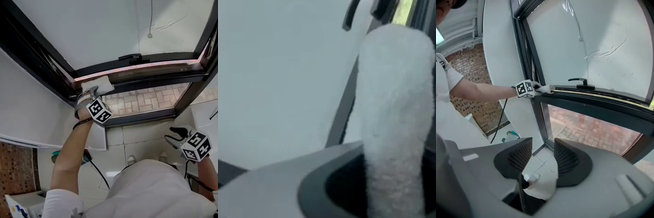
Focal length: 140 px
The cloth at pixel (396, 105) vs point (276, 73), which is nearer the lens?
The cloth at pixel (396, 105).
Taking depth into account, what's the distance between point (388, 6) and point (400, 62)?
20.5 cm.
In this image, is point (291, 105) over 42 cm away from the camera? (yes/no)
No.
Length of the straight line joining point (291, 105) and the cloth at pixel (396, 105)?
18.0 cm.
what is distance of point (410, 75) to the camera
7.7 cm.
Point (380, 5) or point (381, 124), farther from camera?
Point (380, 5).
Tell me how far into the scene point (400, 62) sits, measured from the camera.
7.9 cm.
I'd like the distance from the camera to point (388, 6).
19.6 cm.
